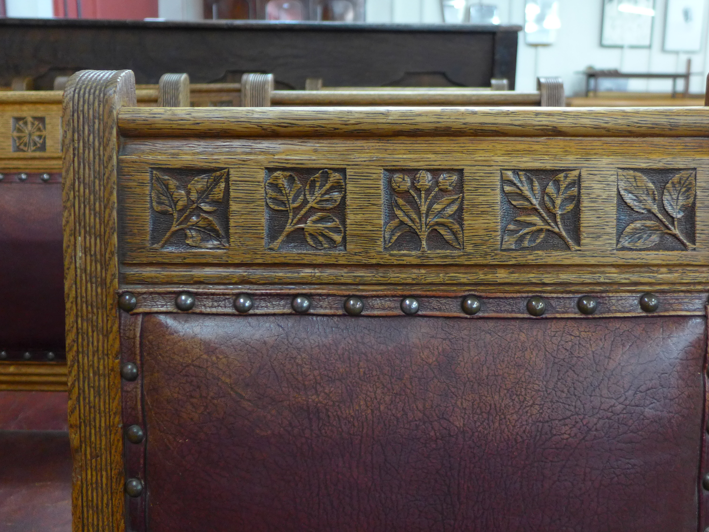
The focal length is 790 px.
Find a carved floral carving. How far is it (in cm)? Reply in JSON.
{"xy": [423, 210], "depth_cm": 50.2}
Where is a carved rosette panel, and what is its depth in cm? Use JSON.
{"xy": [305, 209], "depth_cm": 50.2}
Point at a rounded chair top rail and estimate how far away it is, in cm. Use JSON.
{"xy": [420, 123], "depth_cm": 49.3}
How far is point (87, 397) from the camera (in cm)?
50.2
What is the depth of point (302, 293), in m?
0.50
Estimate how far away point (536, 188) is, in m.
0.50
